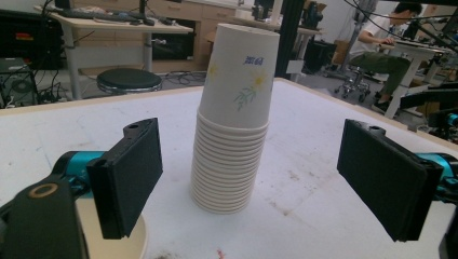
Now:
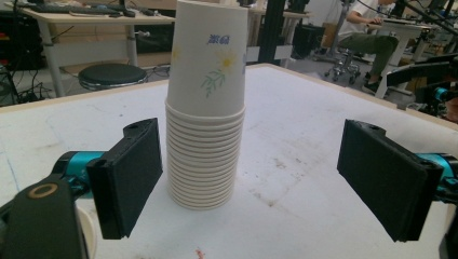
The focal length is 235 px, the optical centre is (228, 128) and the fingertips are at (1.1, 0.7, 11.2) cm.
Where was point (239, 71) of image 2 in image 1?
[268, 89]
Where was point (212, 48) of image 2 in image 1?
[247, 67]
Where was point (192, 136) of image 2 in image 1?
[220, 144]
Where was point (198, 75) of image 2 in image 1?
[232, 90]
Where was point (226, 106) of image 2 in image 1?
[254, 119]
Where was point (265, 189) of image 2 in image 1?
[280, 199]
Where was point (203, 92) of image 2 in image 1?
[235, 105]
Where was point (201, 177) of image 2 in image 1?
[224, 183]
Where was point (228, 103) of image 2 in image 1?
[256, 116]
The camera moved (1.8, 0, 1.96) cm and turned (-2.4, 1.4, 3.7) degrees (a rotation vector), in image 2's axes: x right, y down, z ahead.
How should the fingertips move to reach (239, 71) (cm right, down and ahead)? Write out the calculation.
Match in image 1: (268, 89)
Lens distortion: small
With the camera's turn undone = (268, 89) rotated by (2.4, -1.4, -3.7) degrees = (259, 77)
Shift in x = 259 - 239 = 20 px
Pixels from centre = 259 - 228 = 31 px
Depth = (focal length * move right - pixels from centre * move ahead) / shift = (235 * 1.8 - 31 * 1.96) / 20 = (423 - 60.76) / 20 = 362.24 / 20 = 18.1 cm
Right of the camera = (x - centre x) * depth / focal length = (239 - 228) * 18.1 / 235 = 0.8 cm
Down from the camera = (y - centre y) * depth / focal length = (71 - 128) * 18.1 / 235 = -4.4 cm
Offset = (right, down, depth) - fingertips = (0.8, -4.4, 18.1) - (1.1, 0.7, 11.2) = (-0.3, -5.1, 6.9) cm
Would the fingertips close on that exact spot? no
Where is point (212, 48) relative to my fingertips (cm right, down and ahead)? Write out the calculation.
Match in image 1: (247, 67)
Lens distortion: small
With the camera's turn undone = (247, 67) rotated by (2.4, -1.4, -3.7) degrees = (237, 56)
Shift in x = 237 - 212 = 25 px
Pixels from centre = 237 - 228 = 9 px
Depth = (focal length * move right - pixels from centre * move ahead) / shift = (235 * 1.8 - 9 * 1.96) / 25 = (423 - 17.64) / 25 = 405.36 / 25 = 16.2 cm
Right of the camera = (x - centre x) * depth / focal length = (212 - 228) * 16.2 / 235 = -1.1 cm
Down from the camera = (y - centre y) * depth / focal length = (48 - 128) * 16.2 / 235 = -5.5 cm
Offset = (right, down, depth) - fingertips = (-1.1, -5.5, 16.2) - (1.1, 0.7, 11.2) = (-2.2, -6.2, 5.0) cm
Would the fingertips close on that exact spot? no
